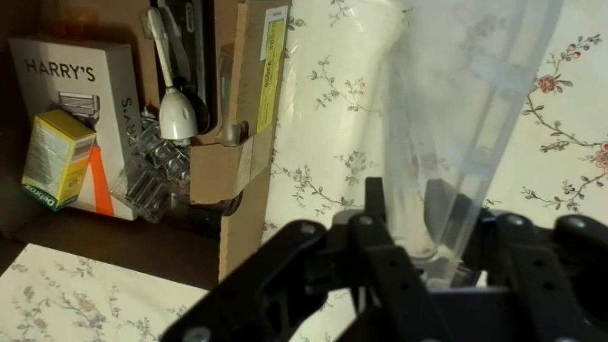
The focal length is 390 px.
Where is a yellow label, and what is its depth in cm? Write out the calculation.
Pixel: (276, 26)
Opposite edges: (265, 128), (277, 20)
Apparent size = √((277 - 265)² + (128 - 20)²) = 109 px
True size ≈ 10.1 cm
Distance = focal length · true size / apparent size = 390 · 10.1 / 109 = 36.1 cm
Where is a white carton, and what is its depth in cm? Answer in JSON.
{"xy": [76, 74], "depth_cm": 38.0}
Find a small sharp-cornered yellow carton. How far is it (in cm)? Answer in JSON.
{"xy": [62, 139], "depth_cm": 38.3}
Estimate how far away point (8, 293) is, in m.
0.564
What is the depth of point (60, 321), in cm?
56.7
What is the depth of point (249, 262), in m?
0.103
